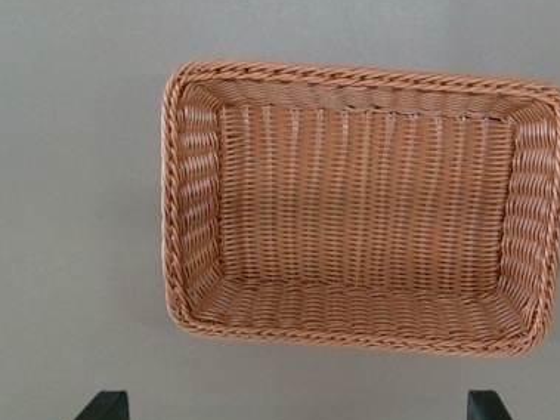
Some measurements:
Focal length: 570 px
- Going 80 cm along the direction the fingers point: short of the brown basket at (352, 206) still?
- nope
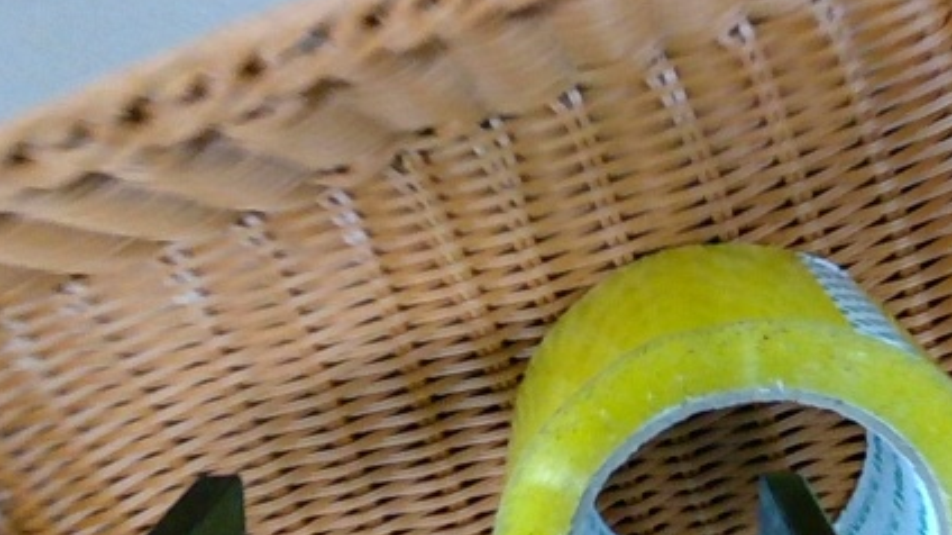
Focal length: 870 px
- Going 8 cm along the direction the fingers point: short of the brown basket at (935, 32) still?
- nope
